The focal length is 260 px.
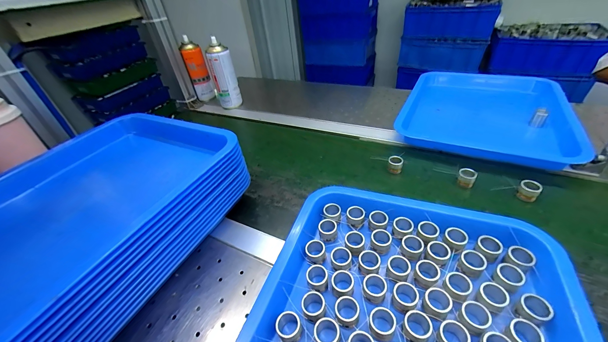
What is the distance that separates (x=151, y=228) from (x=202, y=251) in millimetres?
105

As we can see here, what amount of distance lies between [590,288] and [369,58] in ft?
5.695

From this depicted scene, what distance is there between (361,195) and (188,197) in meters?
0.229

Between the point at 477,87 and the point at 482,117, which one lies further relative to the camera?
the point at 477,87

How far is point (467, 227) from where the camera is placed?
32.1 cm

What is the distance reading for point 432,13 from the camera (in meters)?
1.362

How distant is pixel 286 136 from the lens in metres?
0.585

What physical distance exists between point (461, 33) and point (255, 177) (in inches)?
57.80

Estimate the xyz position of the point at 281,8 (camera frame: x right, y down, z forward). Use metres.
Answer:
(-0.152, -1.092, 1.724)

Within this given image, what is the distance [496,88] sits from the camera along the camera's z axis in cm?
64.7

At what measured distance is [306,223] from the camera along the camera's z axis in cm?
34.7

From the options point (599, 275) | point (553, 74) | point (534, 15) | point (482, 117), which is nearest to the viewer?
point (599, 275)

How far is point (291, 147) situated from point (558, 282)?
1.446 ft

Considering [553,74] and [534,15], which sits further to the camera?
[534,15]

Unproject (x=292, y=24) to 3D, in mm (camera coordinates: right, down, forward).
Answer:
(-77, -1011, 1763)

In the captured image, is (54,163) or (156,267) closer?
(156,267)

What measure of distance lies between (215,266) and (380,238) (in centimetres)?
22.1

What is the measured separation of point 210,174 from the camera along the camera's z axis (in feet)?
1.094

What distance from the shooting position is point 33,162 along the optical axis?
38.9 cm

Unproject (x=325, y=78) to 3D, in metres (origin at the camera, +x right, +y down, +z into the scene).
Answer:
(0.161, -0.683, 1.893)

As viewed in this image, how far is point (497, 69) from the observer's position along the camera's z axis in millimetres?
1387

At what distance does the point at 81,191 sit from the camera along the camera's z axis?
1.457 ft

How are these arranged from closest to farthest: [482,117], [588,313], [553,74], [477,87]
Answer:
[588,313]
[482,117]
[477,87]
[553,74]
